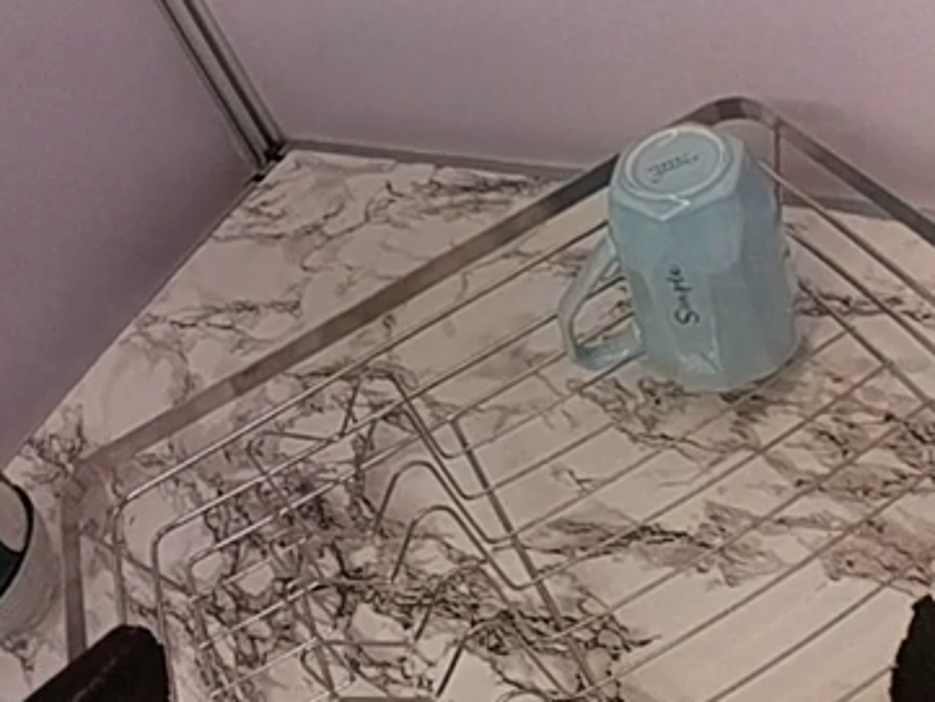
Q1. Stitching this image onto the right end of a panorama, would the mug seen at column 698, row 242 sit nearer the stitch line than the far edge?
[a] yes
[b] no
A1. [b] no

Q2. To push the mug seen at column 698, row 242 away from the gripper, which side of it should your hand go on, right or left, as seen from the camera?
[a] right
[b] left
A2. [b] left

